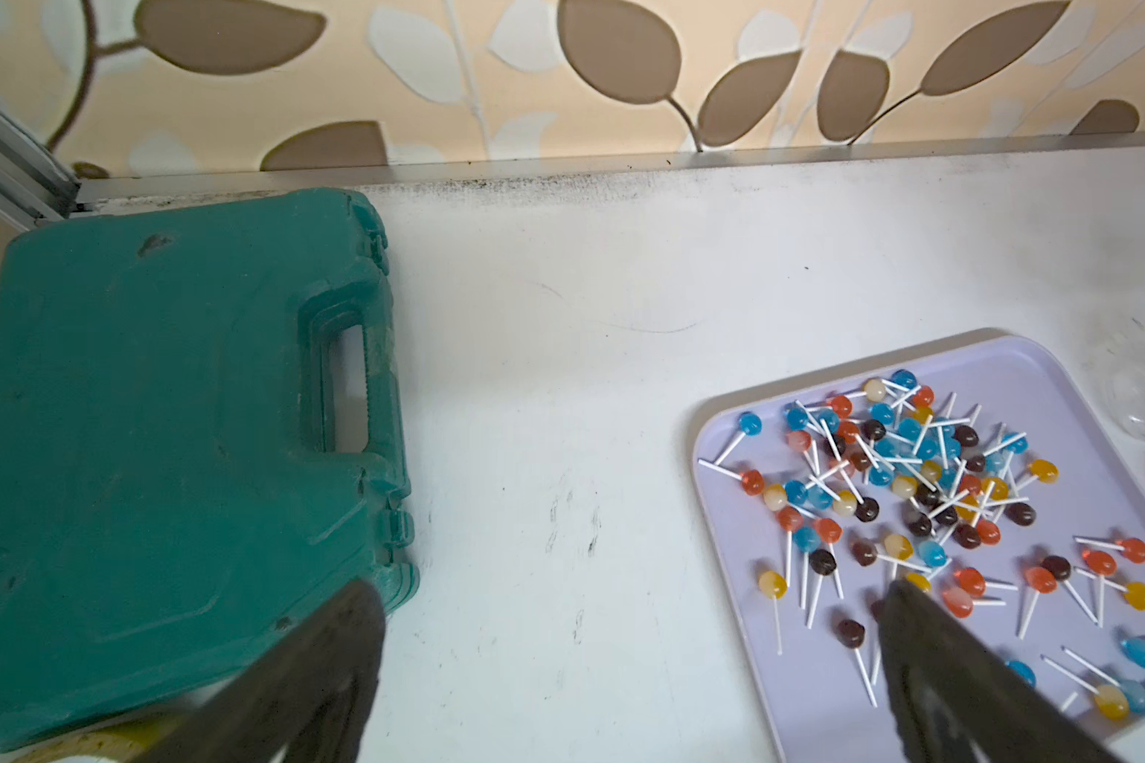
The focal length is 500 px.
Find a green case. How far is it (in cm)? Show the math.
Position in the image: (138, 443)
Edges: (126, 216), (173, 696)
Size in the image = √((173 - 126)² + (696 - 216)²) = 482 px
True size ≈ 24.5 cm
Depth = focal length · true size / size in the image = 500 · 24.5 / 482 = 25.4 cm
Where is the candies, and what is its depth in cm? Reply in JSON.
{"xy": [926, 491], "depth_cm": 33.0}
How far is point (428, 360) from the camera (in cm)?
33.7
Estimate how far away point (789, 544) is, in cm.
31.0
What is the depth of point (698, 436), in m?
0.33
